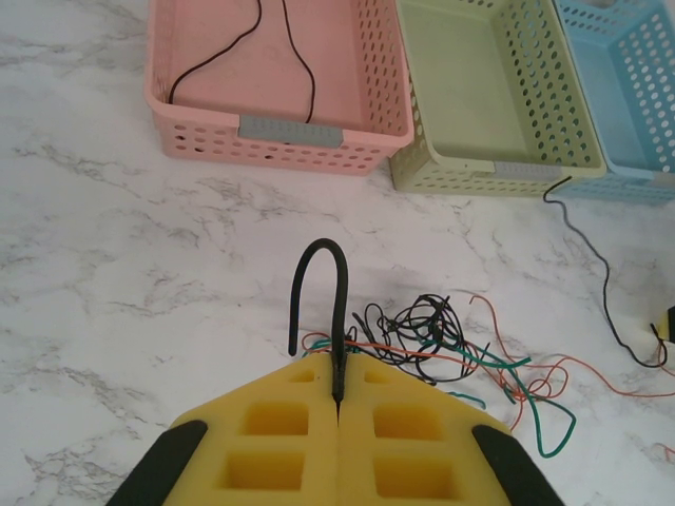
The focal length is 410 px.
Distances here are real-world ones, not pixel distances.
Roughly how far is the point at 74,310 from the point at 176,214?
0.10 metres

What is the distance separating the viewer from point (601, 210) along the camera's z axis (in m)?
0.51

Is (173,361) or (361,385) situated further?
(173,361)

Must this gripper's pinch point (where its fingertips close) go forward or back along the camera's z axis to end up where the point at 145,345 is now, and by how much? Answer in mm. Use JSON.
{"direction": "forward", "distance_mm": 212}

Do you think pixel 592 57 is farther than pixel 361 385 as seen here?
Yes

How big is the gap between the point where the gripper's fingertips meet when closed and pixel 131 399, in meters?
0.26

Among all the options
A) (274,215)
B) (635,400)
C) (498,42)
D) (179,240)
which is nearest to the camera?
(179,240)

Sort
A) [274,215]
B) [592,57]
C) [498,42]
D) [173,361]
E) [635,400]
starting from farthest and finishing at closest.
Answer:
[592,57], [498,42], [635,400], [274,215], [173,361]

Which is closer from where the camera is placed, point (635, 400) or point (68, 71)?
point (68, 71)

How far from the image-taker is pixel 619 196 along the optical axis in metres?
0.50

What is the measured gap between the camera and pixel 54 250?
0.31m

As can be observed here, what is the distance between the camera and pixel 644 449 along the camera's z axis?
42.0 cm

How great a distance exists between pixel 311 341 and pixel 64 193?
231mm

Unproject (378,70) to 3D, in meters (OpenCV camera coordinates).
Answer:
(0.042, -0.181, 0.407)

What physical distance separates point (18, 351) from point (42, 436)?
0.06m

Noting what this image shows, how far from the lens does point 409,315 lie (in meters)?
0.38

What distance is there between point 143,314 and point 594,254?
1.597 feet

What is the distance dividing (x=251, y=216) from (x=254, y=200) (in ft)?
0.05

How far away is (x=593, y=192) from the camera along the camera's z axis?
48.2 centimetres

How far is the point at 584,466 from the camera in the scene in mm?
392

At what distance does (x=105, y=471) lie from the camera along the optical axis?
276 mm

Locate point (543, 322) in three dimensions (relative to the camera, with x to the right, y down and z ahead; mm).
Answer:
(219, 74, 430)

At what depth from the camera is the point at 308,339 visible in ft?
1.14

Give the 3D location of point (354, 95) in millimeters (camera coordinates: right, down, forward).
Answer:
(21, -168, 440)

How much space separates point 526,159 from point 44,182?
49.2 cm

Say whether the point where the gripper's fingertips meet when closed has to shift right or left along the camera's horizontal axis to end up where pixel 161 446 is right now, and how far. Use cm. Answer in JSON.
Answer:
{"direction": "left", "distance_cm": 2.6}

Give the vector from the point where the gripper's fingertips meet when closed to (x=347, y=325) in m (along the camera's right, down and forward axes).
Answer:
(0.009, 0.035, 0.267)
